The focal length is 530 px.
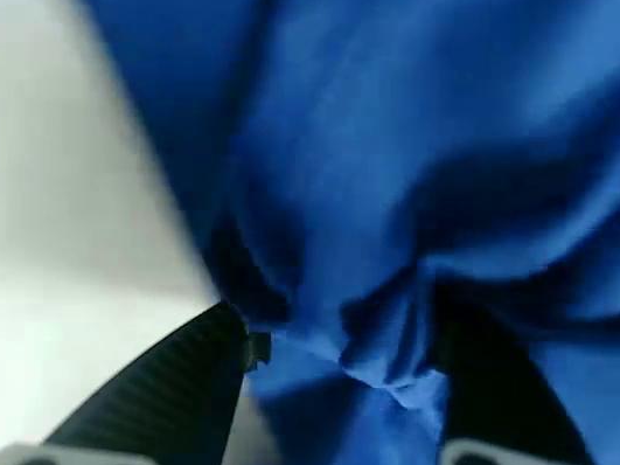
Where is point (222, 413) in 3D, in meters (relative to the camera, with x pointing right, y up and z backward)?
(-0.017, -0.036, -0.104)

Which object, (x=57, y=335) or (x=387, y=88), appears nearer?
(x=387, y=88)

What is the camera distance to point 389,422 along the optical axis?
0.13m

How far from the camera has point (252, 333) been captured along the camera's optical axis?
12.2 centimetres

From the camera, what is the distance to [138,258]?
0.385 ft

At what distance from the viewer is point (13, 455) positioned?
2.93 inches

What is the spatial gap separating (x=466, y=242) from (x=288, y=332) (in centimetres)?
4.5

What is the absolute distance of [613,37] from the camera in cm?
9.2

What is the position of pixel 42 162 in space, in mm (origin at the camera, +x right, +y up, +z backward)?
(-54, 14, -106)

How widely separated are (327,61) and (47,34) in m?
0.05

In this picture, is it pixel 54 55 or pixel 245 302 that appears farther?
pixel 245 302

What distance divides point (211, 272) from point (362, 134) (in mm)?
46

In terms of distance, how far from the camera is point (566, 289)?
0.373 feet

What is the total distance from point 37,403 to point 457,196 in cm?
11.5

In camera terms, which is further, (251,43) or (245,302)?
(245,302)

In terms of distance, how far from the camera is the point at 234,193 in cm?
11.3

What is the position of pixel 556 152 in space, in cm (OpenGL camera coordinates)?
(4.8, 1.6, -10.5)

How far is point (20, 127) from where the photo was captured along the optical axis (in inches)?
4.00

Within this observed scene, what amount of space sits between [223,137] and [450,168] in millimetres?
47

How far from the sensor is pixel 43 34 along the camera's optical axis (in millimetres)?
95
